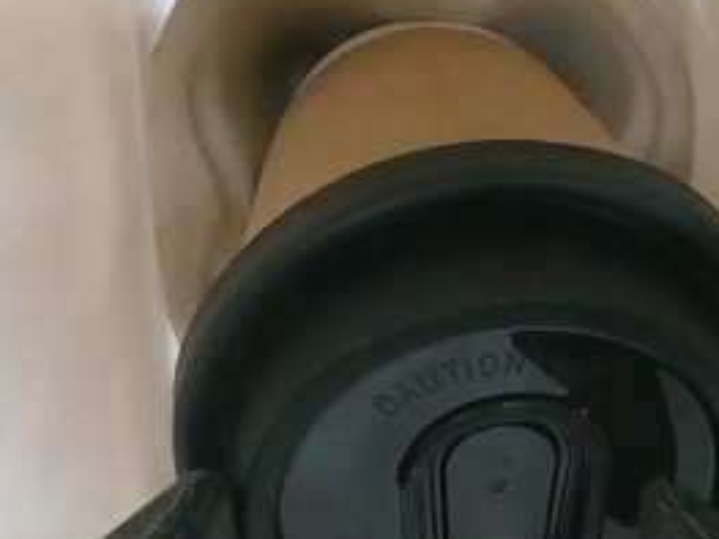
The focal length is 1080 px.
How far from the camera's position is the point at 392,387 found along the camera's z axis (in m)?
0.130

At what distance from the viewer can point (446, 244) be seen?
0.434 feet

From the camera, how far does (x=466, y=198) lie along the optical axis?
0.433 feet

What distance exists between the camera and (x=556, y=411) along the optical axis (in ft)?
0.433

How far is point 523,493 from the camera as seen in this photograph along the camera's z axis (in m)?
0.141

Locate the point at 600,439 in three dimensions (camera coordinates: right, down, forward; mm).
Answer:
(31, 22, 135)

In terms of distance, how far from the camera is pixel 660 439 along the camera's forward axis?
0.137 m

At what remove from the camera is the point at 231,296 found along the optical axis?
0.458 feet

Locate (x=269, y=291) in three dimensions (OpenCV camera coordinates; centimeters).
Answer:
(-1.1, 0.3, 13.8)

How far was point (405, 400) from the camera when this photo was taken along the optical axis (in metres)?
0.132

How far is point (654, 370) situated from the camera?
131 millimetres

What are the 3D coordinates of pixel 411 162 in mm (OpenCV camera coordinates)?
(7, -13, 134)
